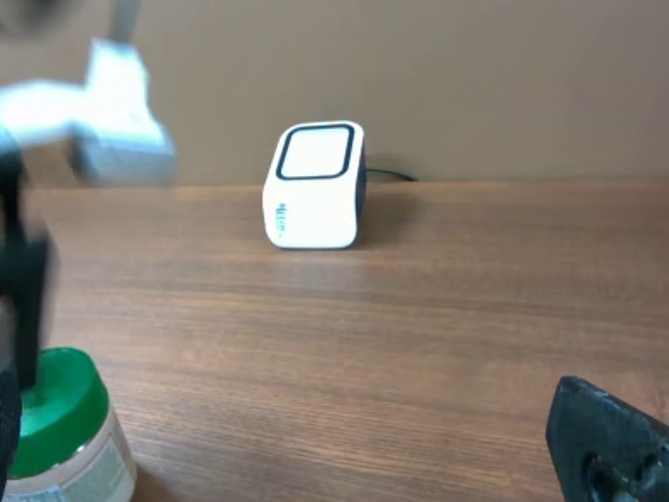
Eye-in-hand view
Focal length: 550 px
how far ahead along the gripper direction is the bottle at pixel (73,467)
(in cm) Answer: 10.9 centimetres
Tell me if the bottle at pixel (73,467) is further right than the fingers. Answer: no
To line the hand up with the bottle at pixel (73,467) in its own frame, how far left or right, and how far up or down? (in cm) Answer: left by 10.0 centimetres, down by 14.9 centimetres
